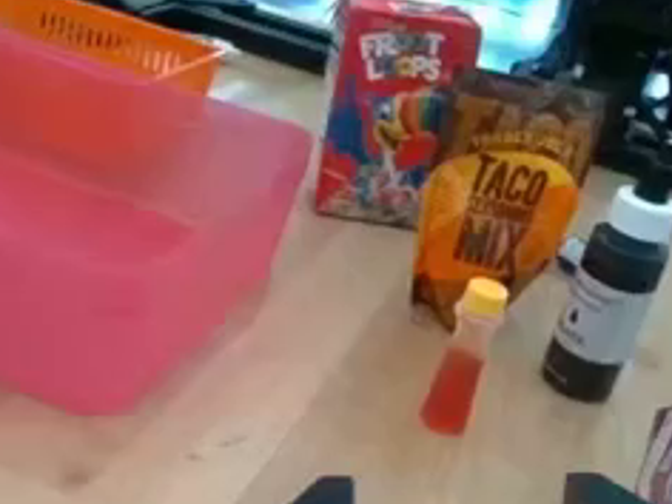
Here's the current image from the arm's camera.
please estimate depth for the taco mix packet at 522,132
41.6 cm, roughly.
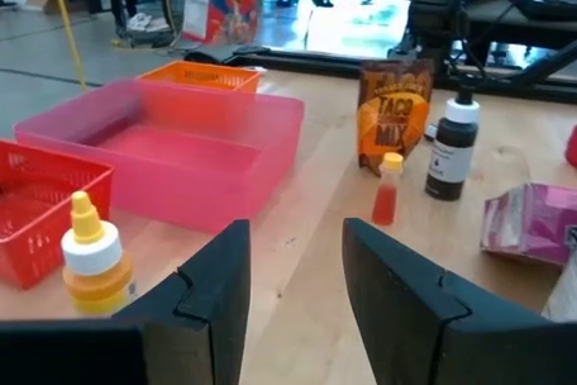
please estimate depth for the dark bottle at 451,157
37.7 cm, roughly.
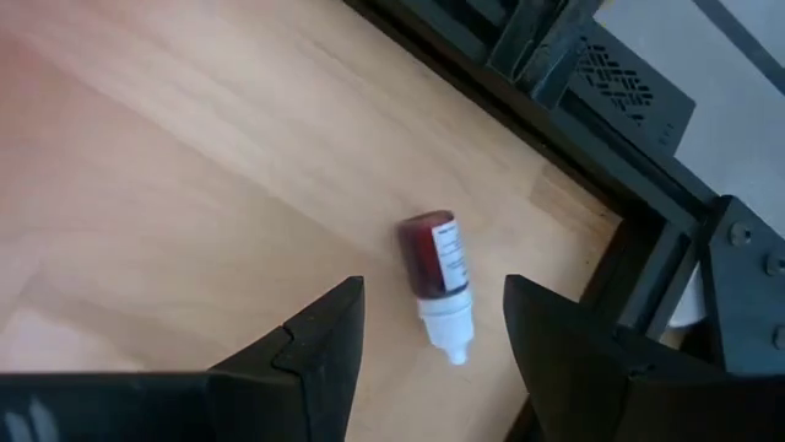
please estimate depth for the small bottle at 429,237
11.6 cm, roughly.
